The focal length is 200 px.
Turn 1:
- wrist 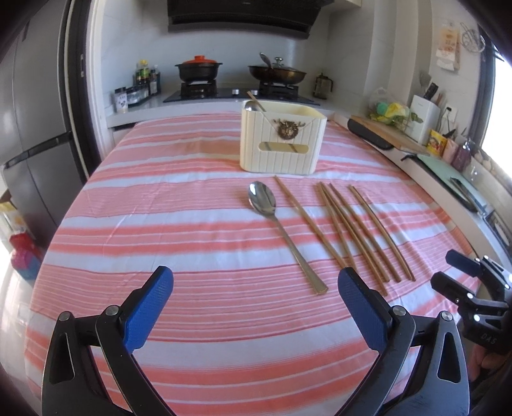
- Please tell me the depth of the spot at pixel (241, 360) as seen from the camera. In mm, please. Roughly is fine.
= 141
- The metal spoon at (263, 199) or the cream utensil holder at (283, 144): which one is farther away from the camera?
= cream utensil holder
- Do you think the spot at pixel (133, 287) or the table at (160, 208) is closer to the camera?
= spot at pixel (133, 287)
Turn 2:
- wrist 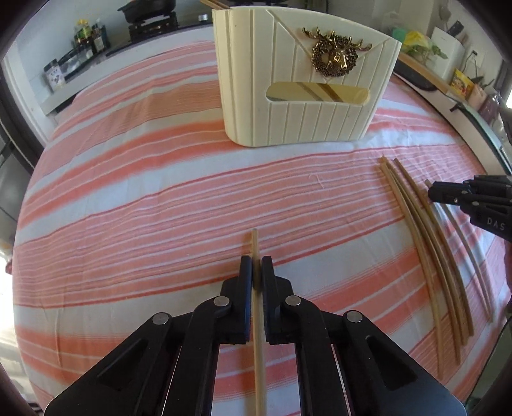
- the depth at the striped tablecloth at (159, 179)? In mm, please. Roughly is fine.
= 157
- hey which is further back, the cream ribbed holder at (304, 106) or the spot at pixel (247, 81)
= cream ribbed holder at (304, 106)
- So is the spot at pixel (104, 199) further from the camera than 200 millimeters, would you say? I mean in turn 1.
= Yep.
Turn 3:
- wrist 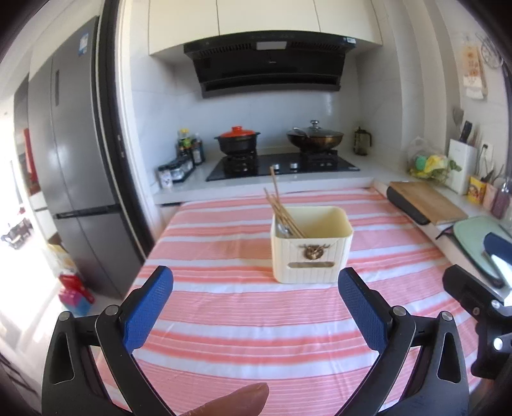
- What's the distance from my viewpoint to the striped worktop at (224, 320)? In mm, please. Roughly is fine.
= 340
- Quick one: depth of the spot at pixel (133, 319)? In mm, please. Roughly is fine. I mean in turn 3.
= 63
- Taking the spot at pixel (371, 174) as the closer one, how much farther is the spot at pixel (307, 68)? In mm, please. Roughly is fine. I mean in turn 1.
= 658
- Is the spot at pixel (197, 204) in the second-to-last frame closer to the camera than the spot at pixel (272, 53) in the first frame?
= Yep.
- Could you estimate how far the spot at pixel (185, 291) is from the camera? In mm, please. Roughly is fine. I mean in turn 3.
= 407
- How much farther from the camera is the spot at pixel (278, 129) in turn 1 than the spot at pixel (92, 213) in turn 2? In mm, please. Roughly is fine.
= 188
